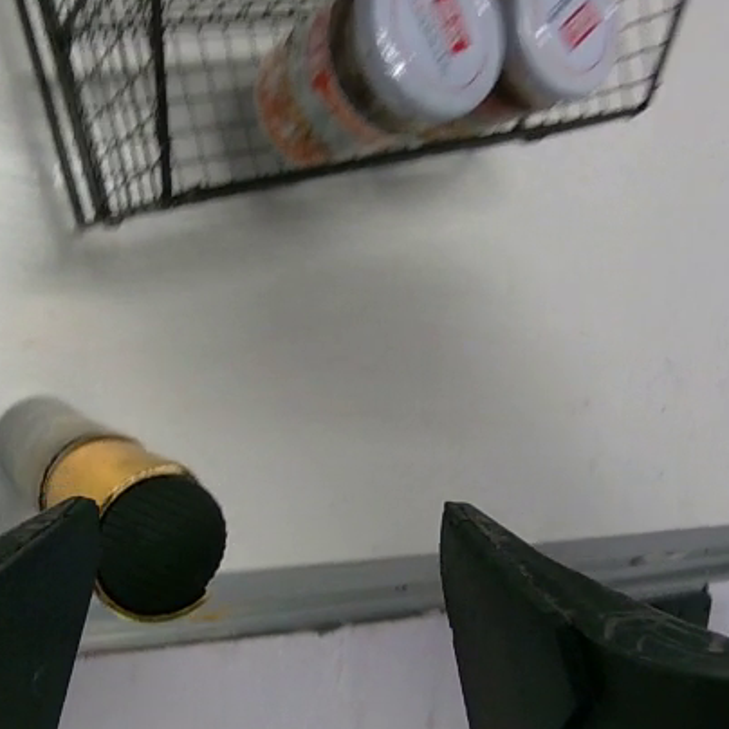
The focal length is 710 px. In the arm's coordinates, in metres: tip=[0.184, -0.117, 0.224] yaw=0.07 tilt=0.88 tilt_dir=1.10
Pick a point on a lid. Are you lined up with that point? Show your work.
Lid: at (432, 49)
Where the gripper would land if it went straight down: (178, 473)
Offset right in the picture ≈ 0.112 m
Offset up in the picture ≈ 0.136 m
Picture right, in the arm's axes = (cos(yaw), sin(yaw)) = (cos(0.07), sin(0.07)) = (0.998, 0.070)
Picture up, in the arm's axes = (-sin(yaw), cos(yaw)) = (-0.070, 0.998)
Move = offset right × picture right + offset up × picture up = 0.112 × (0.998, 0.070) + 0.136 × (-0.070, 0.998) = (0.102, 0.144) m
Target = tip + move = (0.184, -0.117) + (0.102, 0.144) = (0.286, 0.027) m
Distance to move = √(0.102² + 0.144²) = 0.176 m
Lined up (within 0.02 m)? 0.176 ≥ 0.02, so no
